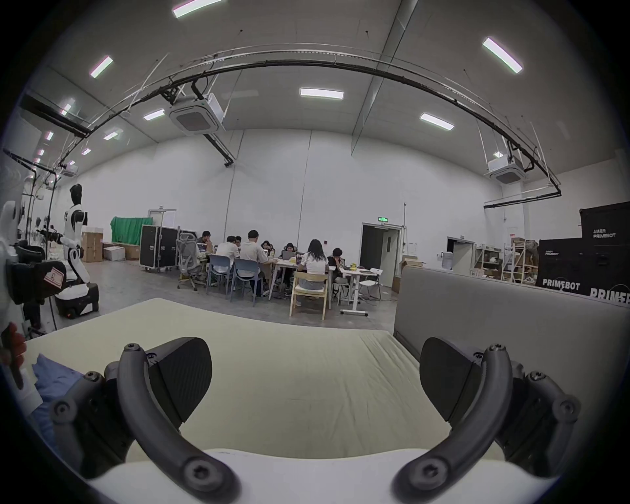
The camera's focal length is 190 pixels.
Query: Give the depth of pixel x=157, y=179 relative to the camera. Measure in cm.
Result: About 590.4 centimetres
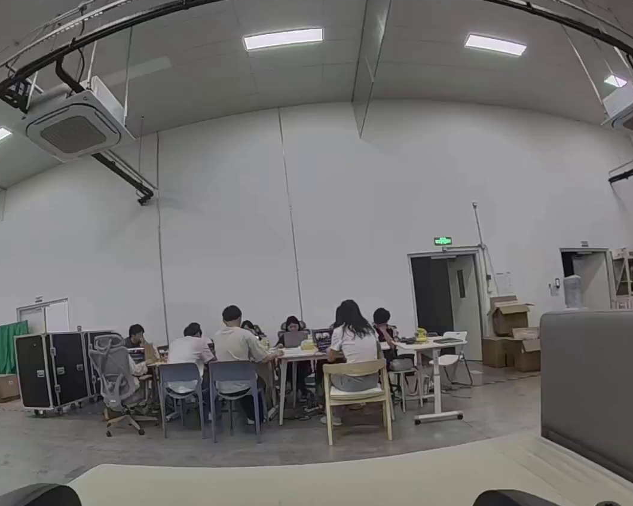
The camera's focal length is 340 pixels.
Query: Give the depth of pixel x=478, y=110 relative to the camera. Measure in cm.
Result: About 711.6 centimetres
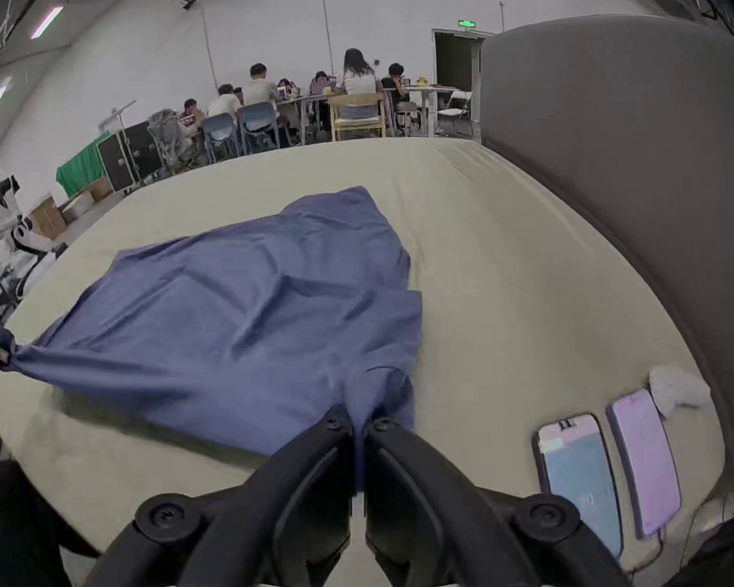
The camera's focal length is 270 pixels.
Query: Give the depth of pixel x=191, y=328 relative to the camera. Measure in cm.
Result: About 29.7 centimetres
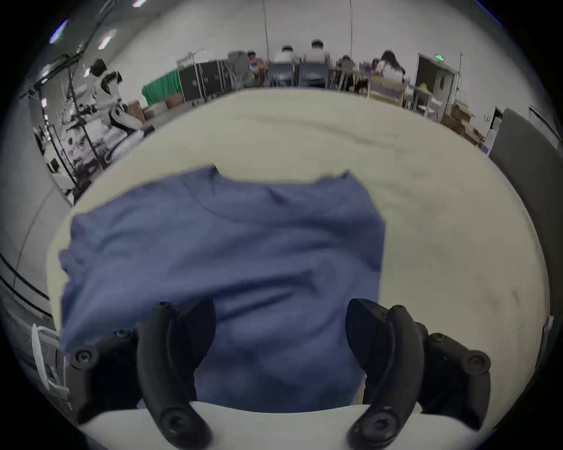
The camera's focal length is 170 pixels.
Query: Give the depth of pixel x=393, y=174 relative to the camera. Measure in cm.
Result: About 20.7 centimetres
